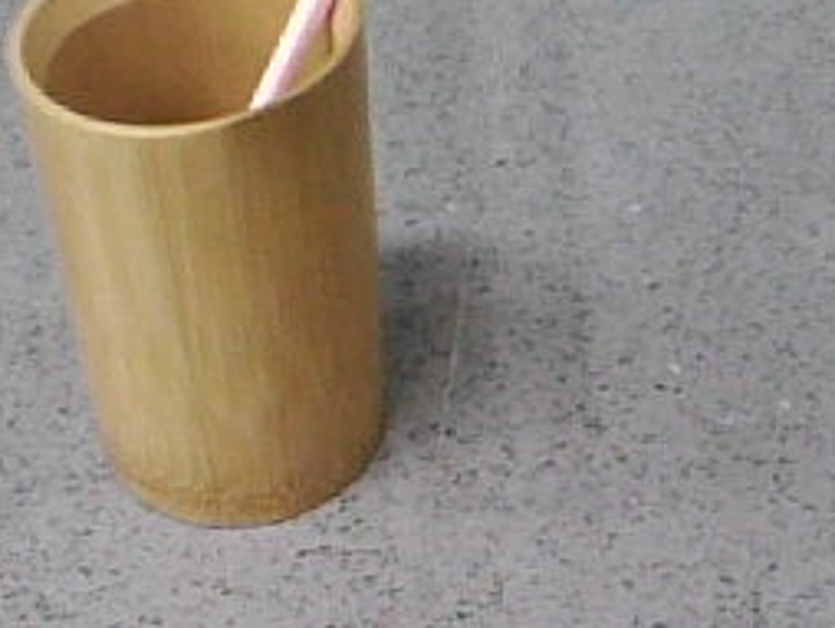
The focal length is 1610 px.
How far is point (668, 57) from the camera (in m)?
0.571
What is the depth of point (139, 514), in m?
0.429
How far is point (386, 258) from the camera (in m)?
0.500
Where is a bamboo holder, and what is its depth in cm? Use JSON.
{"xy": [208, 215], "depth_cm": 34.4}
